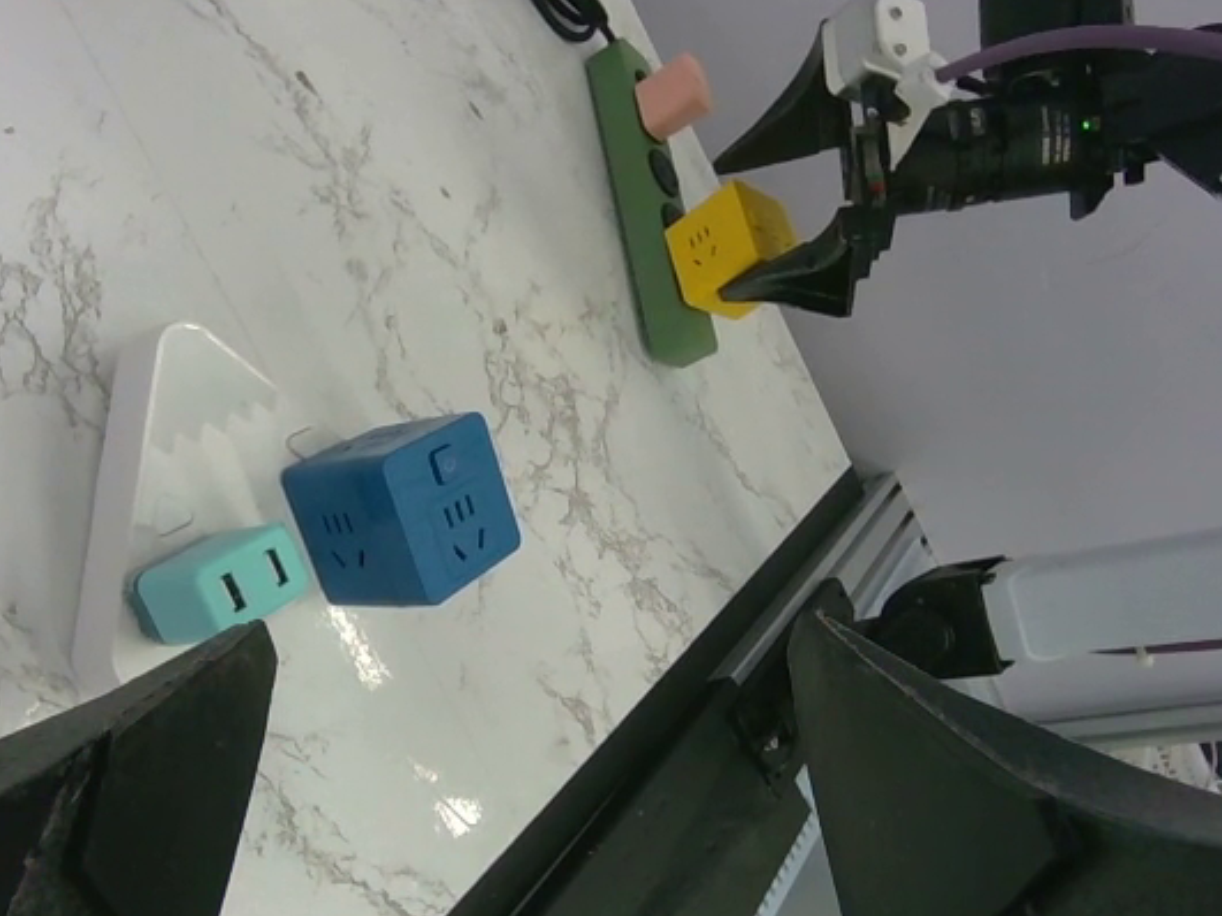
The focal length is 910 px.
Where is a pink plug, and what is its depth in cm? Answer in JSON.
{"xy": [675, 95], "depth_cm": 60.9}
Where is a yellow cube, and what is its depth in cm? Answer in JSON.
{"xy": [737, 229], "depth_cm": 55.4}
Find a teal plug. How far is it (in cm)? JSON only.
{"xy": [231, 578], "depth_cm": 28.0}
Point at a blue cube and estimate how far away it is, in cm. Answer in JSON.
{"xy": [403, 516], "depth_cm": 31.9}
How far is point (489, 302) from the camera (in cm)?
52.1
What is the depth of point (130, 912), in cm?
9.7
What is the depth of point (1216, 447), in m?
0.710
